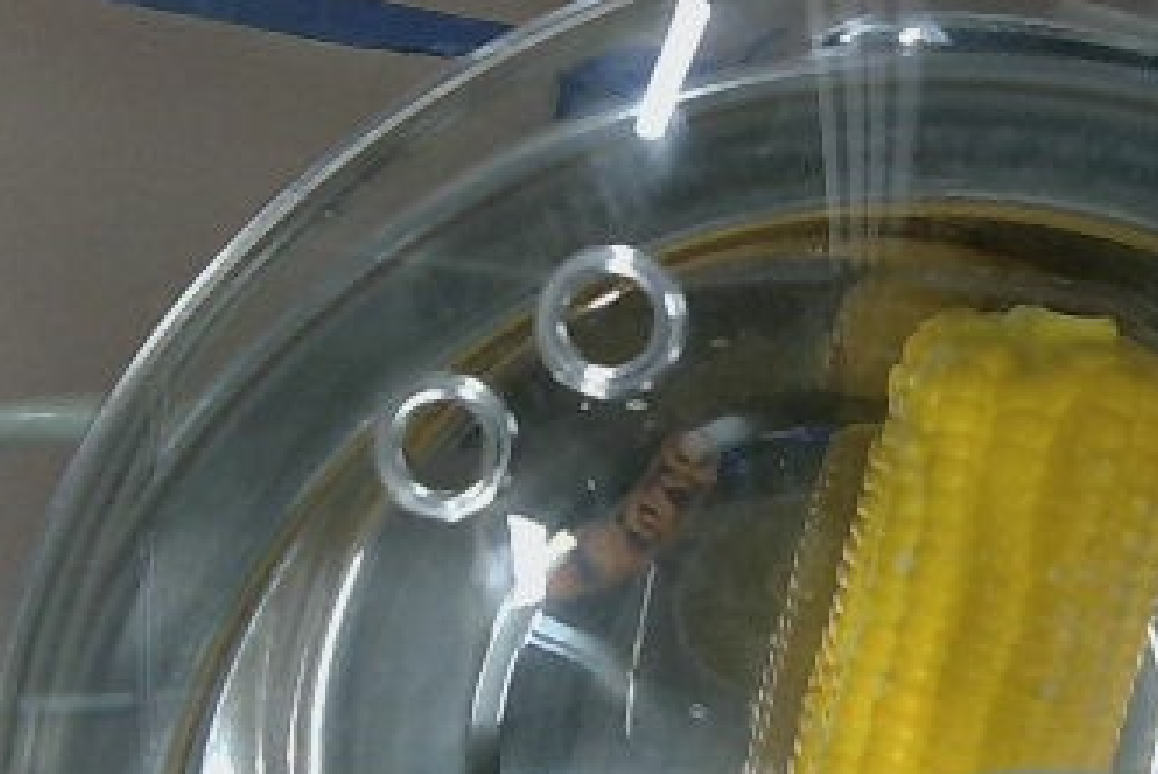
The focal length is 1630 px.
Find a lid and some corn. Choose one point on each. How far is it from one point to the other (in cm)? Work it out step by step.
Lid: pixel (439, 562), depth ≈ 29.0 cm
Corn: pixel (1023, 495), depth ≈ 24.2 cm
Gap across the image ≈ 9.5 cm
Depth gap = 29.0 - 24.2 = 4.8 cm
Straight-line distance = √(gap across the image² + depth gap²) = √(9.5² + 4.8²) = 10.6 cm
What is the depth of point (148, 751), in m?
0.220
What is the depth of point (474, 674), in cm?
29.9
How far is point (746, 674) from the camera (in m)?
0.309
